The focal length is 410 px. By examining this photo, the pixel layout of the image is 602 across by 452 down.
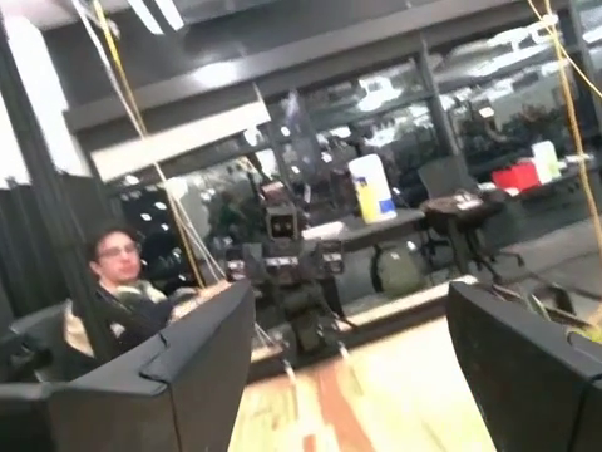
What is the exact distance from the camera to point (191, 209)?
11.800 ft

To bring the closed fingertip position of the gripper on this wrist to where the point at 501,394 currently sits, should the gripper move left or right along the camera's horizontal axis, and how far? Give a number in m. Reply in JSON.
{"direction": "right", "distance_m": 0.025}

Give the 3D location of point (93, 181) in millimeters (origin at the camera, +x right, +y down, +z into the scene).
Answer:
(-1676, -360, 3346)

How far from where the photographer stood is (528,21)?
3751 millimetres

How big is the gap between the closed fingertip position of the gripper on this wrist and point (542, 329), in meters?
0.05

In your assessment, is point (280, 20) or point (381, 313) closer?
point (381, 313)

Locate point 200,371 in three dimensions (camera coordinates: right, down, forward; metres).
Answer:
(-0.017, 0.024, 0.068)

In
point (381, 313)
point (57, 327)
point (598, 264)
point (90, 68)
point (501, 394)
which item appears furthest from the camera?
point (90, 68)

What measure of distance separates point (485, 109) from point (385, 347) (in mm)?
3735

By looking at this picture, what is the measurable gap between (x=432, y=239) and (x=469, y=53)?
1804mm

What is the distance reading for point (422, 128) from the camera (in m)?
3.80

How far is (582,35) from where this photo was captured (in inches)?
148.91

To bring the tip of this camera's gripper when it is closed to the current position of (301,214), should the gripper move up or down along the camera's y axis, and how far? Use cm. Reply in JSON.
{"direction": "up", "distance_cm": 3.8}

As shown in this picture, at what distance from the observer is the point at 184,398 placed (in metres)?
0.06

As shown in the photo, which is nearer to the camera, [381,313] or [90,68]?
[381,313]

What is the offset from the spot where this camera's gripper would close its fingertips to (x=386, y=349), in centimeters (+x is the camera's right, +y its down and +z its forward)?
(14.0, 20.3, 61.4)

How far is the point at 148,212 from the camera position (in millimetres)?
3562

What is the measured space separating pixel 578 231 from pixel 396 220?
349.7cm

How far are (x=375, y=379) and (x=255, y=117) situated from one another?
3.23 meters

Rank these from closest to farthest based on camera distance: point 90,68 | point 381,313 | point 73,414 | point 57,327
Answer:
point 73,414 < point 381,313 < point 57,327 < point 90,68

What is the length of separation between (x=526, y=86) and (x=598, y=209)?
148.7 cm

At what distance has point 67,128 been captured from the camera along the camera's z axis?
341.7cm

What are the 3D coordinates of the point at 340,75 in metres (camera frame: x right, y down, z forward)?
(0.362, -1.361, 3.684)

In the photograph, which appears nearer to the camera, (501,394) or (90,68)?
(501,394)

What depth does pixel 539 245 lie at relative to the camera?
12.512 ft

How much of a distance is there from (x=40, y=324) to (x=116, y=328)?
0.82 metres

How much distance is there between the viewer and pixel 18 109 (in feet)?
2.33
